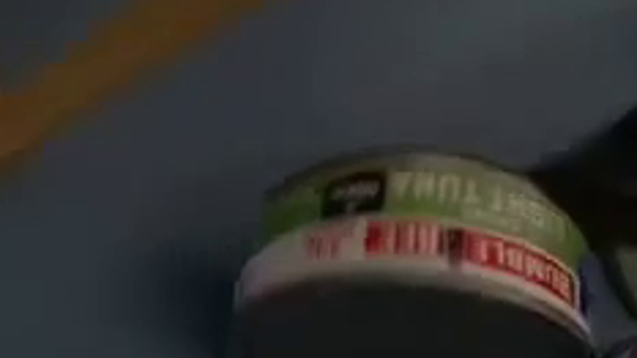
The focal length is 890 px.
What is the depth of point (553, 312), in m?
0.19
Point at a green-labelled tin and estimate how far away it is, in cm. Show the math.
Location: (444, 187)
Edges: (272, 189), (561, 212)
Apparent size = √((561 - 272)² + (212 - 189)²) = 290 px
Actual size ≈ 6.6 cm
Distance = focal length × actual size / apparent size = 890 × 6.6 / 290 = 20.3 cm
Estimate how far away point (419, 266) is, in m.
0.18
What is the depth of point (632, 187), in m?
0.21
